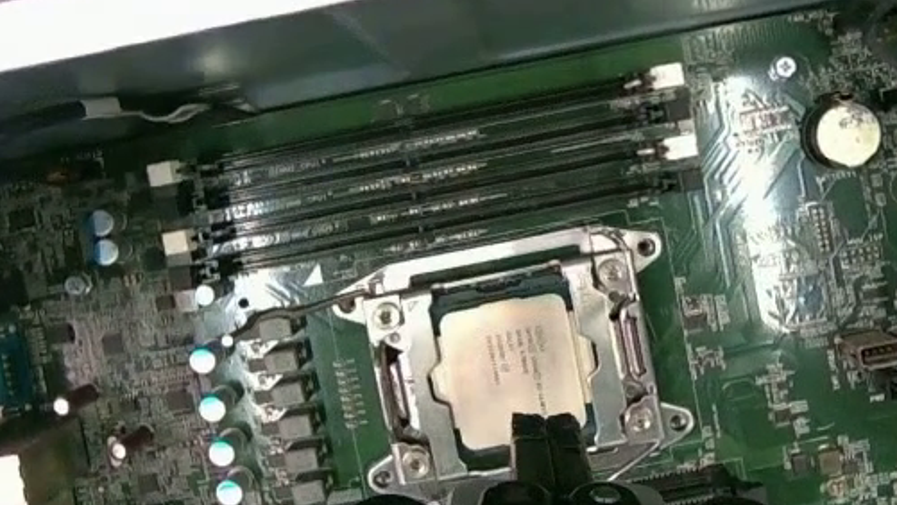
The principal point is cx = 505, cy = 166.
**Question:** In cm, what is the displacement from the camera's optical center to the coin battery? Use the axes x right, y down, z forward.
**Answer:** (10.3, -1.1, 21.4)

